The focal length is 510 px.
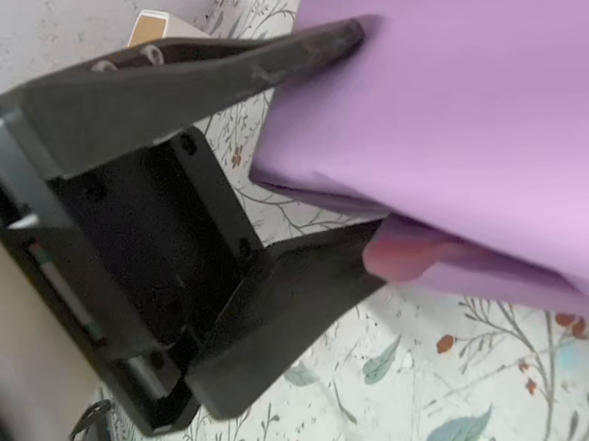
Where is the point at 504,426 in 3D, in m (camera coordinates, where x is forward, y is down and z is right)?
(0.146, 0.058, 0.064)

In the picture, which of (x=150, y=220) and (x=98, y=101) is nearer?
(x=98, y=101)

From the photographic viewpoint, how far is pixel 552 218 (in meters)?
0.061

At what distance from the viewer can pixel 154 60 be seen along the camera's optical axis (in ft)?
0.505

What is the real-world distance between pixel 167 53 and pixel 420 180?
0.098 metres

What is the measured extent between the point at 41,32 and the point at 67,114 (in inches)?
21.77

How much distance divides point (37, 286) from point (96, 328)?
0.059 ft

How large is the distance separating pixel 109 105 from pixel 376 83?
61mm

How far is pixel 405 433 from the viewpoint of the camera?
17.9cm

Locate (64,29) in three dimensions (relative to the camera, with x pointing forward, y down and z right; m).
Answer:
(0.609, -0.200, -0.248)

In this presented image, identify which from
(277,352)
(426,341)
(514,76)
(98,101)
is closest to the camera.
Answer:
(514,76)

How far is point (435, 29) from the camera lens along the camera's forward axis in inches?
3.85

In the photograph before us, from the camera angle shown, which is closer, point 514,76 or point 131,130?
point 514,76

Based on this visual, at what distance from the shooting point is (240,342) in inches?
5.70

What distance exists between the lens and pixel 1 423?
0.099 m

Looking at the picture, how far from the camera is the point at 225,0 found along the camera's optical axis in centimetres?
54.1

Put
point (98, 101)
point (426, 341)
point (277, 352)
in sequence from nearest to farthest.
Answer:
point (98, 101) → point (277, 352) → point (426, 341)

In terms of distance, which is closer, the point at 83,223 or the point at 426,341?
the point at 83,223

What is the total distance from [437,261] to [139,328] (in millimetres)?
84

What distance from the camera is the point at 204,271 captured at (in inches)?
6.83

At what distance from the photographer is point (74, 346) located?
15.3cm

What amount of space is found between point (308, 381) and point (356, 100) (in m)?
0.157

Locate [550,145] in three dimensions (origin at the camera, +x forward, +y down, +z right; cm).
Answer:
(6.4, -0.9, 3.4)
